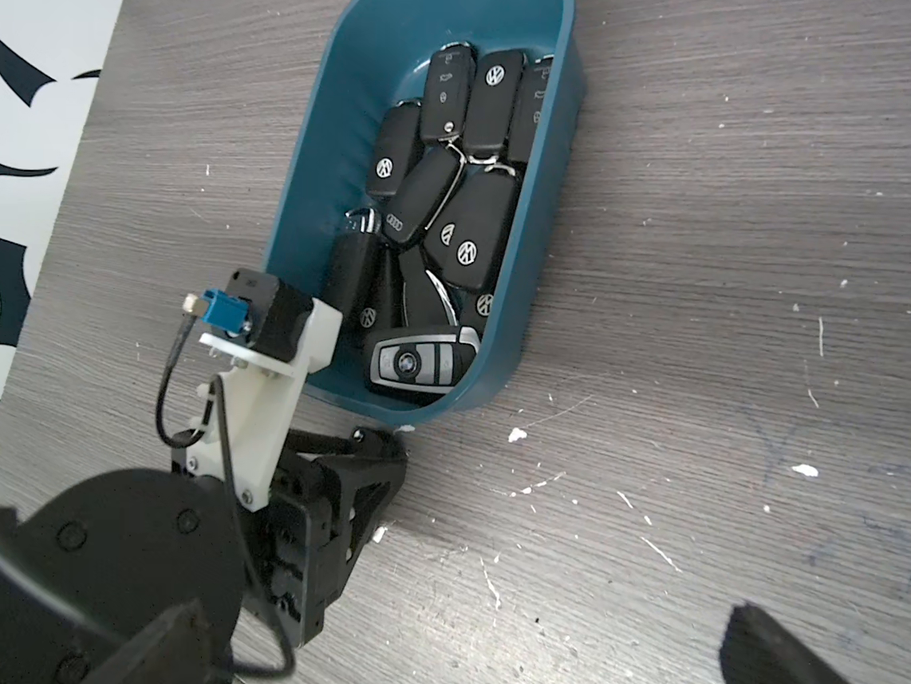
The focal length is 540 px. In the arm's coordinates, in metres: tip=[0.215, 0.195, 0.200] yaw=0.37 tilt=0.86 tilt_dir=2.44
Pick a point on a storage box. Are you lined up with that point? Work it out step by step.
Storage box: at (530, 1)
Going straight down, the gripper lands at: (679, 539)
Gap right in the picture ≈ -0.048 m
Gap up in the picture ≈ 0.270 m
Picture right, in the arm's axes = (cos(yaw), sin(yaw)) = (cos(0.37), sin(0.37)) = (0.932, 0.362)
Picture up, in the arm's axes = (-sin(yaw), cos(yaw)) = (-0.362, 0.932)
Move = gap right × picture right + gap up × picture up = -0.048 × (0.932, 0.362) + 0.270 × (-0.362, 0.932) = (-0.142, 0.234) m
Target = tip + move = (0.215, 0.195) + (-0.142, 0.234) = (0.073, 0.429) m
Length of the move = √((-0.142)² + 0.234²) = 0.274 m
Lined up (within 0.02 m)? 0.274 ≥ 0.02, so no
